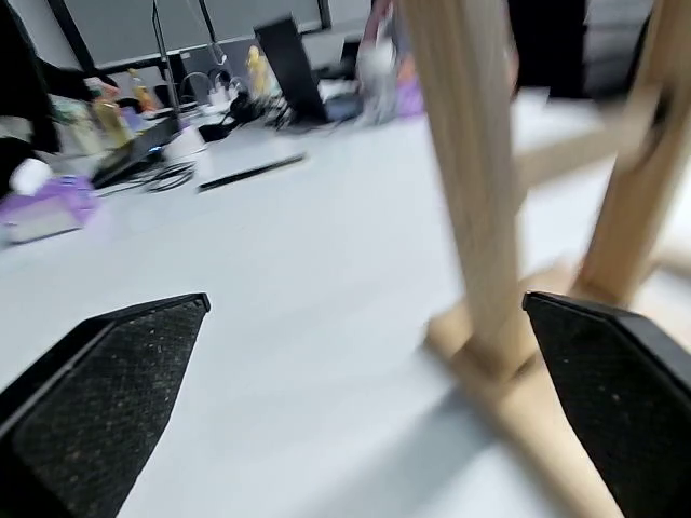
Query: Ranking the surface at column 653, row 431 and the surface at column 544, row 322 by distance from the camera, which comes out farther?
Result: surface at column 544, row 322
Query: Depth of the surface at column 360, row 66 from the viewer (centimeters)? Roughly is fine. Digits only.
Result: 69
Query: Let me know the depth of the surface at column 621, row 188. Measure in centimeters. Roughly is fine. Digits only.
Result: 21
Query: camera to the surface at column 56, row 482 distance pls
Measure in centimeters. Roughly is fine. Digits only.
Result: 5
